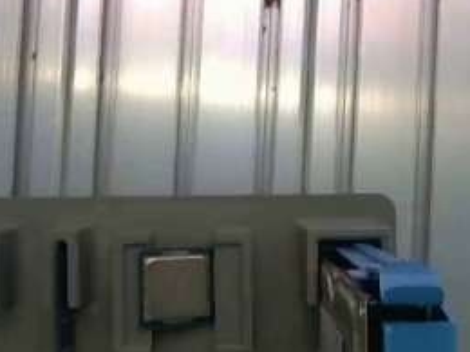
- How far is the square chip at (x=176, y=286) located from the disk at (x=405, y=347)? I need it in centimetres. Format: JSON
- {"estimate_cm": 16.1}
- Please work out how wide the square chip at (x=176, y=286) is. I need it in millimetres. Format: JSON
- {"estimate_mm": 32}
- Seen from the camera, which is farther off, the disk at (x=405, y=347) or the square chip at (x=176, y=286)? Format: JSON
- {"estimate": "square chip"}
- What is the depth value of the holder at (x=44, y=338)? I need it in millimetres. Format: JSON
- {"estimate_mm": 341}
